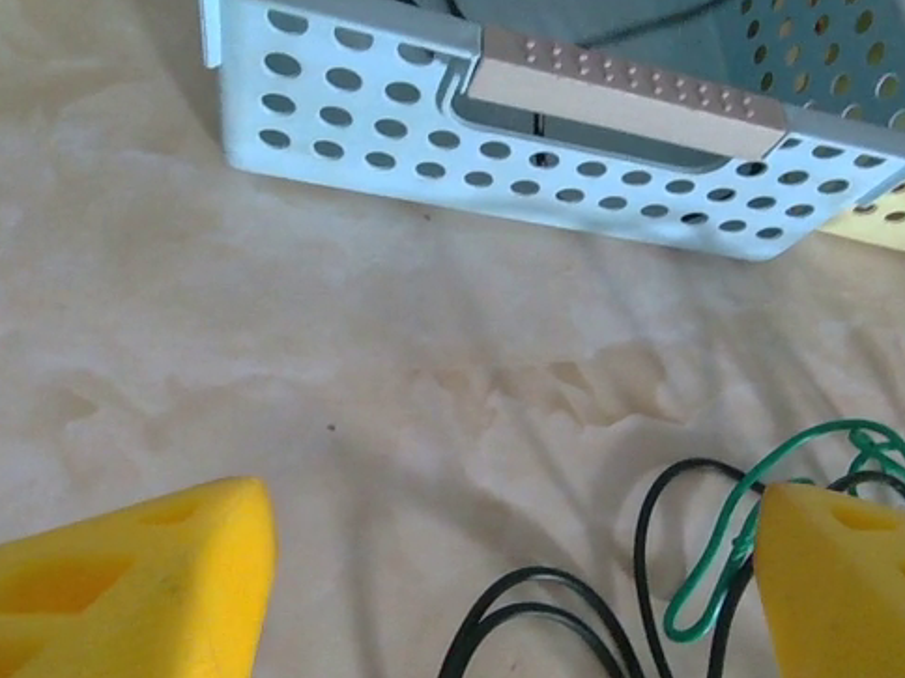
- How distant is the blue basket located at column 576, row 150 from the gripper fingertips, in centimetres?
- 12.9 cm
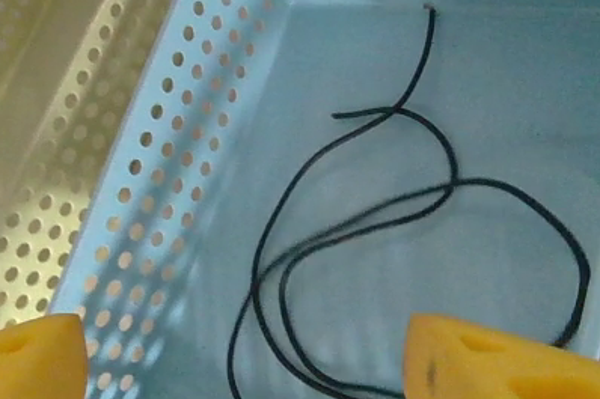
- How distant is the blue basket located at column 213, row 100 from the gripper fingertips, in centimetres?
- 24.1 cm
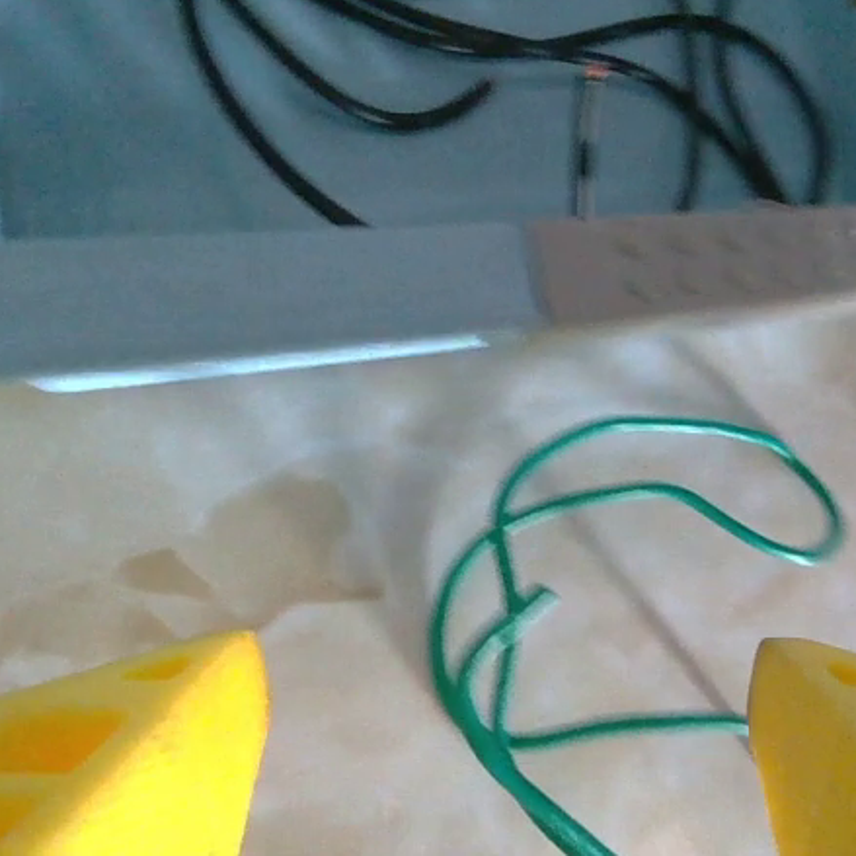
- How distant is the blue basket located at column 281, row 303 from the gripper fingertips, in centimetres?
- 5.5 cm
